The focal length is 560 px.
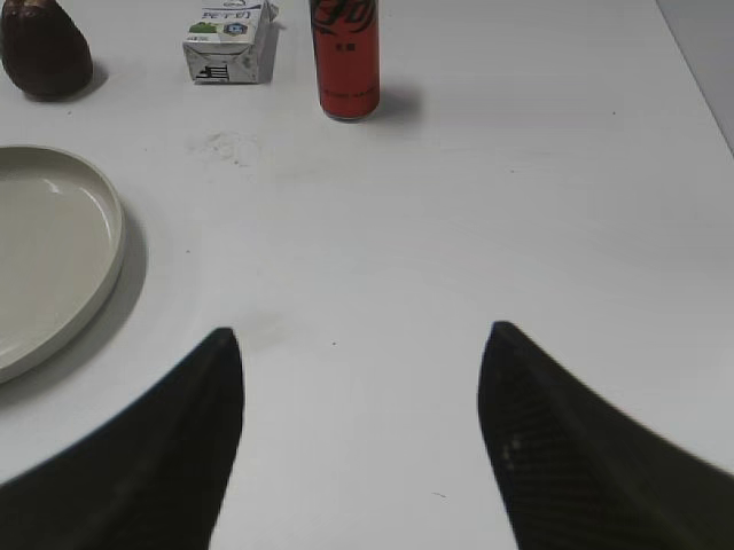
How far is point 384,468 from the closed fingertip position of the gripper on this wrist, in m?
0.223

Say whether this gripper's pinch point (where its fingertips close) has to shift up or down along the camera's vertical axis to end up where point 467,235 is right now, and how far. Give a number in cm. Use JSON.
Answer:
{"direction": "up", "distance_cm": 3.9}

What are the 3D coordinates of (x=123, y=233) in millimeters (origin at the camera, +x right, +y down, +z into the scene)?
(-173, -15, 398)

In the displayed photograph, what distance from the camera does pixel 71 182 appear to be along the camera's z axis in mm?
445

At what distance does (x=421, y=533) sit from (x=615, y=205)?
0.927ft

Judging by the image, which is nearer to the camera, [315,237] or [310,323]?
[310,323]

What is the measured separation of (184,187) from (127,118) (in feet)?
0.360

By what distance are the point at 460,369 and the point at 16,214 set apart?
0.351 metres

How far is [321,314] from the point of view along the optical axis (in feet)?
1.258

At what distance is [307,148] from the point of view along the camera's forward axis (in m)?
0.484

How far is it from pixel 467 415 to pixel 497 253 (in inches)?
4.98

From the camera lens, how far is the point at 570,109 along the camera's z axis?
0.509 m

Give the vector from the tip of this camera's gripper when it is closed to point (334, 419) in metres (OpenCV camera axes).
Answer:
(-0.020, 0.075, 0.218)

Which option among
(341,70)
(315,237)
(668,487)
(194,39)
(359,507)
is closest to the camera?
(668,487)

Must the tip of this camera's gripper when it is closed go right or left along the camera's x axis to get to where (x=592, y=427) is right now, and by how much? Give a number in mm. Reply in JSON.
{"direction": "right", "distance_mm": 33}

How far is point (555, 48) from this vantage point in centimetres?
56.4

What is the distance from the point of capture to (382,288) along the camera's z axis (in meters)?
0.396

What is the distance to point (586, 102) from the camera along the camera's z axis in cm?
51.4

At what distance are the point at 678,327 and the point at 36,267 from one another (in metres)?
0.443

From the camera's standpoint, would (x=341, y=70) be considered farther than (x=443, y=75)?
No

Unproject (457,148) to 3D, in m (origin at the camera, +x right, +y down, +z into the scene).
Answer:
(0.075, -0.090, 0.480)

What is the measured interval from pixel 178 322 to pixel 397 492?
18.1 cm

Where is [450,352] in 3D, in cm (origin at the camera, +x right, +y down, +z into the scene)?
(5.2, 6.4, 36.5)

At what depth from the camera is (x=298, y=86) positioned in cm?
53.6

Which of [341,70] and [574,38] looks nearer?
[341,70]

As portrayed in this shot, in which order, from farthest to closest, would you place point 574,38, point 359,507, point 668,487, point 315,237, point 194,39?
1. point 574,38
2. point 194,39
3. point 315,237
4. point 359,507
5. point 668,487

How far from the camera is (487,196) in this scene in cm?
44.7
